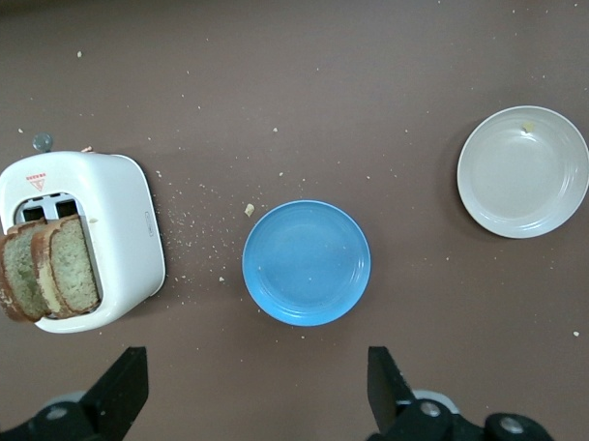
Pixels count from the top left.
Query: If the gripper shifted slightly left, as seen from its camera, would its distance to the white toaster become smaller or larger?
Result: smaller
Query: From the camera's view, if the gripper moved a little rightward, would the space between it and the white toaster get smaller or larger?
Result: larger
